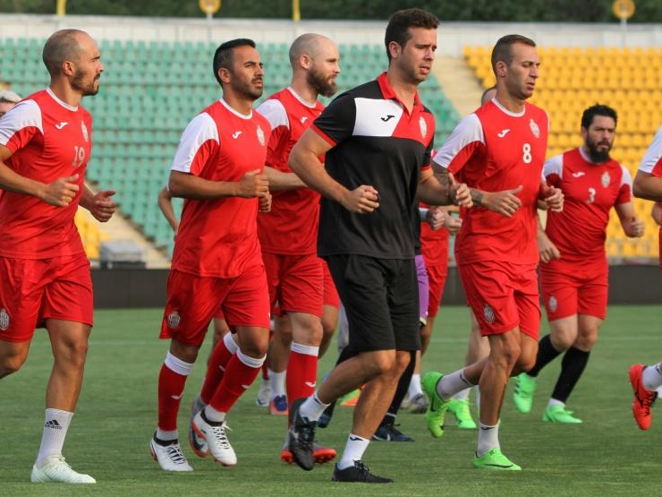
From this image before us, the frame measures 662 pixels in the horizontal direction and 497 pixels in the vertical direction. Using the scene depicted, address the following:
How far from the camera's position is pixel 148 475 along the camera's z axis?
1495 cm

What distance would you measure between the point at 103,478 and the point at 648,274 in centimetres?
3749

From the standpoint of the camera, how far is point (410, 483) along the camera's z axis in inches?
557

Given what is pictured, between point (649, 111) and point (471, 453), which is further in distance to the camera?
point (649, 111)

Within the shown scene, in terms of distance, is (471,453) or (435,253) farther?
(435,253)

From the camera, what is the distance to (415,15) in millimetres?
14346

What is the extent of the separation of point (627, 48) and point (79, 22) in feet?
43.5

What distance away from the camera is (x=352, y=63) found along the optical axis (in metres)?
68.7

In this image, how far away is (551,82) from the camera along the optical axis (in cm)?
6796

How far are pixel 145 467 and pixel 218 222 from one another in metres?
1.35

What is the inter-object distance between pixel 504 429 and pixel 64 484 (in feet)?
20.9

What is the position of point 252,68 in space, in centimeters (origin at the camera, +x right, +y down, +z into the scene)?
(-41, -94, 1566)

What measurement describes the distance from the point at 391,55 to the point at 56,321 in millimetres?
2073

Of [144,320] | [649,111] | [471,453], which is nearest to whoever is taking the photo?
[471,453]

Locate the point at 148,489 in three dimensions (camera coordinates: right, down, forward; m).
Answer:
(-0.83, 1.09, 13.64)

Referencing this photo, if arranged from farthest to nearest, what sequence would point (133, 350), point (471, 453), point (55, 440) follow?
point (133, 350), point (471, 453), point (55, 440)

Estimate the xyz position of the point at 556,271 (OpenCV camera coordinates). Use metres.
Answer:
(1.64, 0.17, 21.87)

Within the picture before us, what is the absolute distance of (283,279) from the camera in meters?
18.1

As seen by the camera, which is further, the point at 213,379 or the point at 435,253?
the point at 435,253

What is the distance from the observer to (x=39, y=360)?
104 ft

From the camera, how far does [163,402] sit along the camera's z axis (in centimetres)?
1567

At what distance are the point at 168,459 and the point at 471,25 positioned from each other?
57.4 meters

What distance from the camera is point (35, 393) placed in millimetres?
24753
